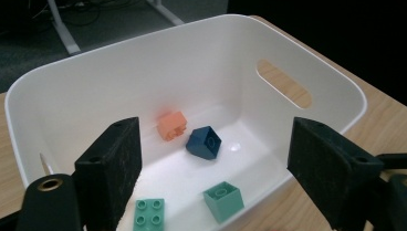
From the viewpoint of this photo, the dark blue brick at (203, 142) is 29.6 cm away.
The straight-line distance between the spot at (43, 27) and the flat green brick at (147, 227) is 187.7 cm.
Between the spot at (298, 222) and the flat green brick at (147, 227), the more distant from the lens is the spot at (298, 222).
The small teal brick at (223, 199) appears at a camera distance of 25.5 cm.
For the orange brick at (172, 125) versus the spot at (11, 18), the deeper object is the spot at (11, 18).
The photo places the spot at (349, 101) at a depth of 22.0 cm.
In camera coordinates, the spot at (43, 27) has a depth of 161.3 cm.
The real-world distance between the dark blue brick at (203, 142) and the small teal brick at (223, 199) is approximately 7.3 cm.
